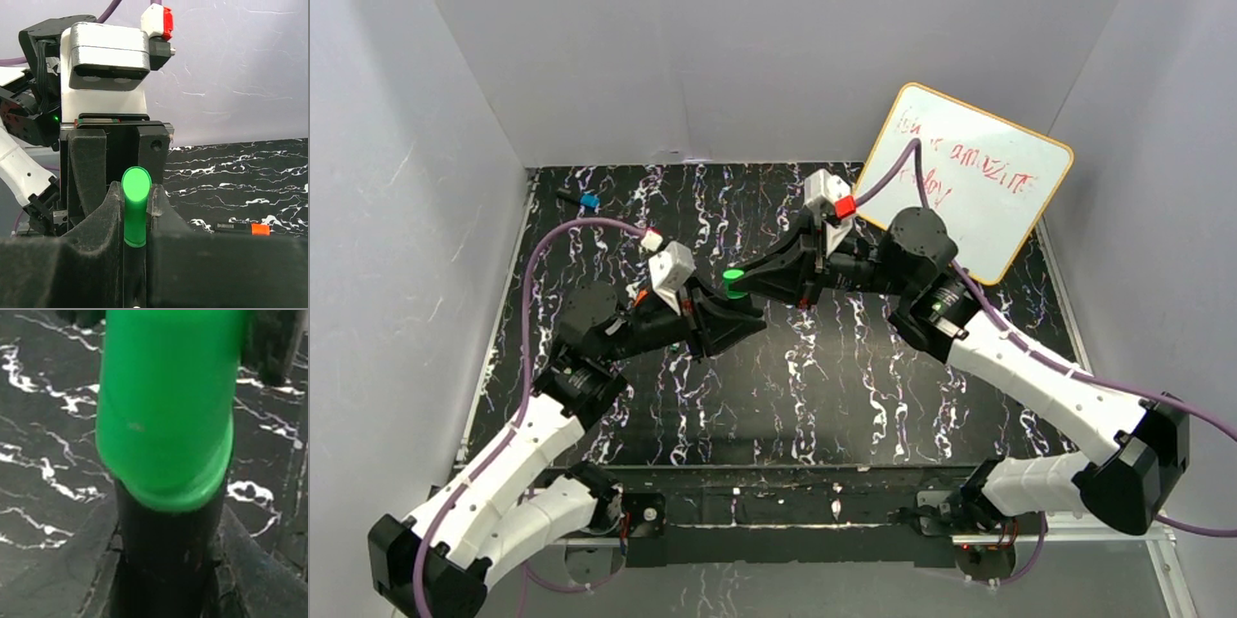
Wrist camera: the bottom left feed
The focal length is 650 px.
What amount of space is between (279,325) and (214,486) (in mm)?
30

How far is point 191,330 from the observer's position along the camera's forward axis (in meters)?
0.061

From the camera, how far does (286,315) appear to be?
0.203 feet

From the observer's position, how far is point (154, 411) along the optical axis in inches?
2.75

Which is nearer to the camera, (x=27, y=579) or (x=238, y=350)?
(x=238, y=350)

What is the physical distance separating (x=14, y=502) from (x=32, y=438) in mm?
69

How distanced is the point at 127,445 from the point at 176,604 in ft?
0.139

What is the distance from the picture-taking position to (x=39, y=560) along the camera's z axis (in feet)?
1.598

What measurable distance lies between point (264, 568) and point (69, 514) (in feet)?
1.410

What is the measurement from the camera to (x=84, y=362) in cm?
63.8

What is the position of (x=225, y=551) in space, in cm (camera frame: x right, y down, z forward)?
(1.2, 1.4, 10.7)

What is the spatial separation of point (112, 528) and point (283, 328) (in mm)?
64

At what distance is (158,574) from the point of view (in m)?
0.101

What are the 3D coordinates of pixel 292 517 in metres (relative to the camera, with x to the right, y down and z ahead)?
(0.124, 0.047, 0.572)

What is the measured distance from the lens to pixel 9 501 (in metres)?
0.513

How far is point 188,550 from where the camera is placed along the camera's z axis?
9.7 centimetres

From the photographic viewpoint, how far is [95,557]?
0.104m

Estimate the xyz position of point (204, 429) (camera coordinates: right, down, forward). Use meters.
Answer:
(0.006, -0.004, 0.074)
